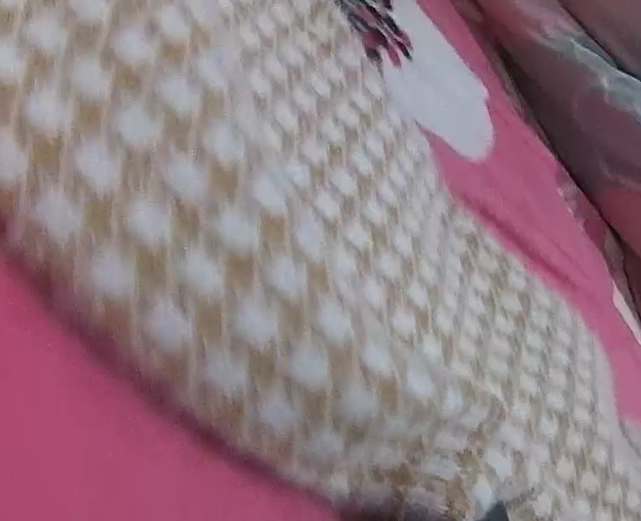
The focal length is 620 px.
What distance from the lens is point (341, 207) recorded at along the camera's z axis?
0.173 metres

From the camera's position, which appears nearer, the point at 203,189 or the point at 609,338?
the point at 203,189

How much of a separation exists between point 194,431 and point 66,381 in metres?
0.029

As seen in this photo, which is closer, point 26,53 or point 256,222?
point 26,53

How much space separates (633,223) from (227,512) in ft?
1.266

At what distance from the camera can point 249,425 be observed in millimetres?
124

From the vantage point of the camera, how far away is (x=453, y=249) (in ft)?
0.712

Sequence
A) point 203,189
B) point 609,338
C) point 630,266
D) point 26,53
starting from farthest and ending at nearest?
point 630,266, point 609,338, point 203,189, point 26,53

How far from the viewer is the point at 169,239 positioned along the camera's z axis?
11.9 centimetres

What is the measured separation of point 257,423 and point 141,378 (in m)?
0.026

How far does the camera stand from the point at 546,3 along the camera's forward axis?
0.355m

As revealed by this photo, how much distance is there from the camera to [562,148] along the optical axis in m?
0.398

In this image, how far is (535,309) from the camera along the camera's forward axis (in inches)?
9.07

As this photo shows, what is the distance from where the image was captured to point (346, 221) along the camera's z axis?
172 millimetres

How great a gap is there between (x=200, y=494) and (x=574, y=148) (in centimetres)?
36.0

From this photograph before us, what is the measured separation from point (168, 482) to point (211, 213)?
53 mm

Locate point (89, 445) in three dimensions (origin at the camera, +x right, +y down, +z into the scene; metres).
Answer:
(-0.042, 0.030, 0.102)

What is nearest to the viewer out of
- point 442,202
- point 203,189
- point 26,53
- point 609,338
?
point 26,53

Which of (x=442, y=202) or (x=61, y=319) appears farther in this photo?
(x=442, y=202)

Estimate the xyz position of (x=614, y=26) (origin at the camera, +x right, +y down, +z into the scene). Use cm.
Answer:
(17.6, -15.6, 34.5)

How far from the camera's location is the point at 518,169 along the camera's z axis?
334 millimetres

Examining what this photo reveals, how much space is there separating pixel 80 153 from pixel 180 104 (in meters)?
0.026

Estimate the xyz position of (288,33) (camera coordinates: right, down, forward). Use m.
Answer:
(-0.012, -0.068, 0.179)
